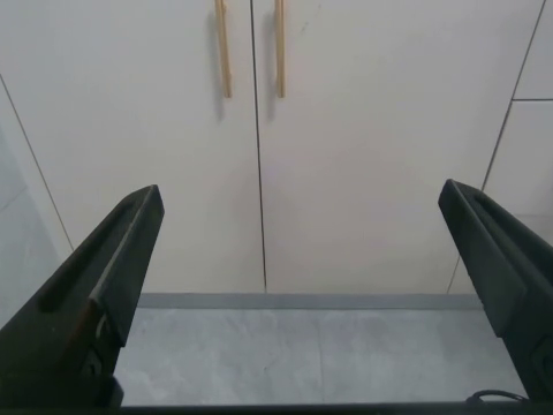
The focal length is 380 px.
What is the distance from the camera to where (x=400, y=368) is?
2.783 ft

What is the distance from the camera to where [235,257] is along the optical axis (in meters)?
0.806

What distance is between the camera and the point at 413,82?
590mm

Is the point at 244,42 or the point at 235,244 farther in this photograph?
the point at 235,244

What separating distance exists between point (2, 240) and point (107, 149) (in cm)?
23.4

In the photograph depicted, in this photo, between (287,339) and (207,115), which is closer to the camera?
(207,115)

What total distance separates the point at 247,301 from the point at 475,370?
553 mm

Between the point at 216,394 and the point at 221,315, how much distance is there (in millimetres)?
196

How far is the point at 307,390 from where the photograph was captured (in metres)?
0.819

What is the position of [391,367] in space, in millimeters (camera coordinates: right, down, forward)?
(261, 365, 851)

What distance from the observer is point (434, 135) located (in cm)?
64.1

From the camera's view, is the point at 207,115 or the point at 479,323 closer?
the point at 207,115

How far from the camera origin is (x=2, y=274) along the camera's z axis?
2.066 feet

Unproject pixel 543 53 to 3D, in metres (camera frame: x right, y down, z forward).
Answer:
(0.404, -0.233, 0.567)

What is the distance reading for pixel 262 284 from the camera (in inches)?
33.75

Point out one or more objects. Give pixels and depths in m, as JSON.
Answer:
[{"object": "double cupboard doors", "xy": [254, 114], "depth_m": 0.620}, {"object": "grey floor", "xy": [289, 357], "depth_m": 0.876}]

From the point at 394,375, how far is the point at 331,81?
0.653 m

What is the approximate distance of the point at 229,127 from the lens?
24.90 inches
